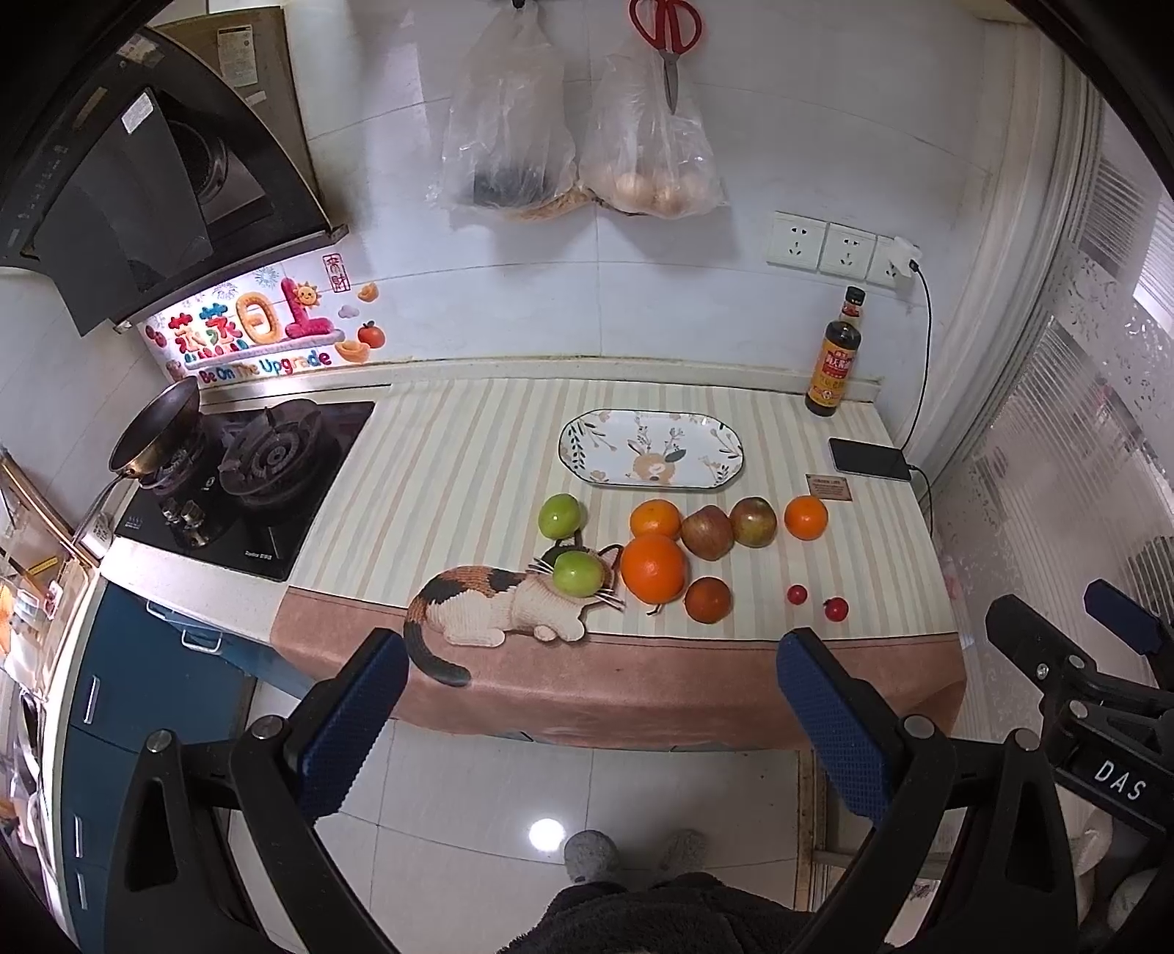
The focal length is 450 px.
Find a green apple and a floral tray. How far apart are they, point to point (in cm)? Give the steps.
Green apple: at (560, 514), depth ≈ 58.5 cm
Floral tray: at (609, 445), depth ≈ 70.0 cm
Gap in the image plane ≈ 12.4 cm
Depth gap = 70.0 - 58.5 = 11.5 cm
Straight-line distance = sqrt(gap in the image plane^2 + depth gap^2) = sqrt(12.4^2 + 11.5^2) = 16.9 cm
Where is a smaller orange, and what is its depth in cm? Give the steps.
Pixel: (658, 514)
Edges: (630, 516), (681, 519)
Apparent span = sqrt((681 - 630)^2 + (519 - 516)^2) = 51 px
True span ≈ 6.5 cm
Distance = focal length * true span / apparent span = 450 * 6.5 / 51 = 57.4 cm
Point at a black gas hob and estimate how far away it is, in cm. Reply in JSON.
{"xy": [238, 498], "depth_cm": 66.6}
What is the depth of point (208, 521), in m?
0.642
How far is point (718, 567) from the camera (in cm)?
56.7
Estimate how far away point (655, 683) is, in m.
0.478
